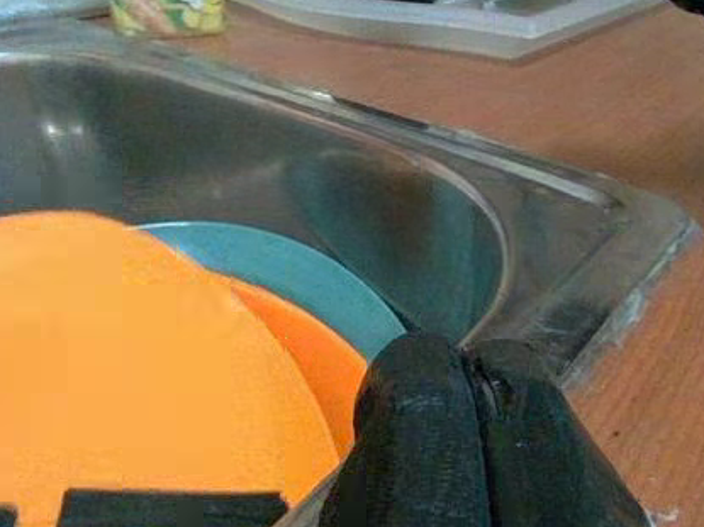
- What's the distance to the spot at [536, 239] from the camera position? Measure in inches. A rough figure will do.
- 10 inches
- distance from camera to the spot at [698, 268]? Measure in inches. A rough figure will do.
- 10 inches
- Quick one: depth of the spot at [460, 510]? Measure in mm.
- 60 millimeters
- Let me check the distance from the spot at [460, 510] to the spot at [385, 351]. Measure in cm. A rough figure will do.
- 3 centimeters
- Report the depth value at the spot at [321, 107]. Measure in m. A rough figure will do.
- 0.36 meters
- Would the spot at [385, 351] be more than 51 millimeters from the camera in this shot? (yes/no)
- yes
